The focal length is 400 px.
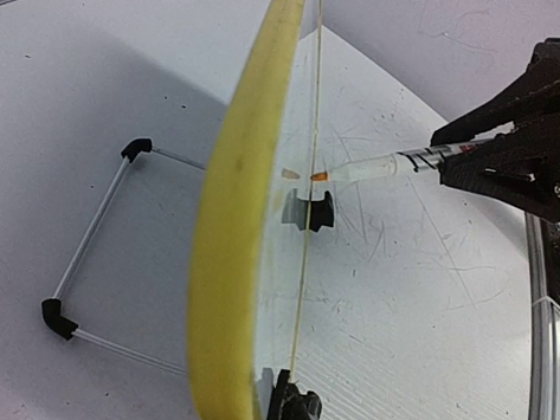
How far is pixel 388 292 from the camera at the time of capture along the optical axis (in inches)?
13.43

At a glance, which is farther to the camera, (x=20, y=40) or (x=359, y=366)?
(x=20, y=40)

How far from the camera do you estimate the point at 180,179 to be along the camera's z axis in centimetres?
30.8

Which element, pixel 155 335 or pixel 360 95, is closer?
pixel 155 335

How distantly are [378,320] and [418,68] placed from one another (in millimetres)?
502

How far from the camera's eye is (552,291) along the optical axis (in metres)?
0.46

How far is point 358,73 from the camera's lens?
57.8cm

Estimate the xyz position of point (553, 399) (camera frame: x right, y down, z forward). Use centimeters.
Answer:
(30.5, 21.2, 34.4)

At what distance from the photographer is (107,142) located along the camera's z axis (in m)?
0.29

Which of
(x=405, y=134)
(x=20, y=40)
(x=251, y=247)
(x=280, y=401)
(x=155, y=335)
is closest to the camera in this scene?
(x=251, y=247)

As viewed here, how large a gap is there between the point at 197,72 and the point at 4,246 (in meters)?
0.27

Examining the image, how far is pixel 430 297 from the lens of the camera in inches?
14.30

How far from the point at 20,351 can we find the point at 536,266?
607mm

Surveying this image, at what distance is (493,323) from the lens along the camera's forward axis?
1.271ft

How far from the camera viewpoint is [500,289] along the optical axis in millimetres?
431

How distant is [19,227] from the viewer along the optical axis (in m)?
0.22

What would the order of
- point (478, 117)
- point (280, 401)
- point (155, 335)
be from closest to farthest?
point (280, 401)
point (478, 117)
point (155, 335)

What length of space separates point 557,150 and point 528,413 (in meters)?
0.34

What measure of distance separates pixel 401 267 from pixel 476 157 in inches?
8.98

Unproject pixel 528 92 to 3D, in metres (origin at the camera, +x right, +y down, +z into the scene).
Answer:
(0.115, -0.052, 0.156)

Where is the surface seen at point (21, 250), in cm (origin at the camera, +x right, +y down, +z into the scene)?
(-16.0, 2.7, 21.5)

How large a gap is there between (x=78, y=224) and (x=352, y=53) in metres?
0.52

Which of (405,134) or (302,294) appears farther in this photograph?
(405,134)
